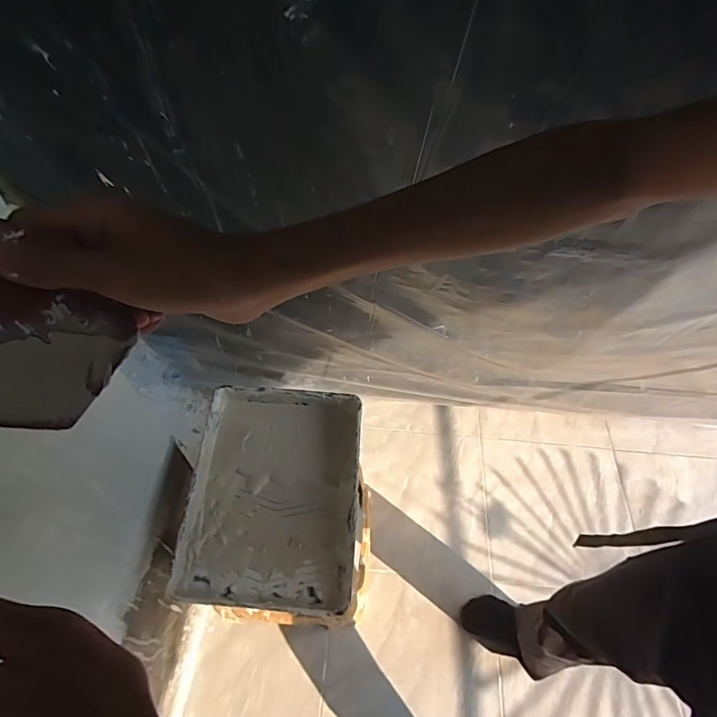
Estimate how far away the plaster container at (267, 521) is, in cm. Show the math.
Edges: (270, 389), (270, 621)
Real size ≈ 39.2 cm
Size in pixels = 621 - 389 = 232 px
Focal length ≈ 440 px
Depth = focal length × real size / size in pixels = 440 × 39.2 / 232 = 74.3 cm
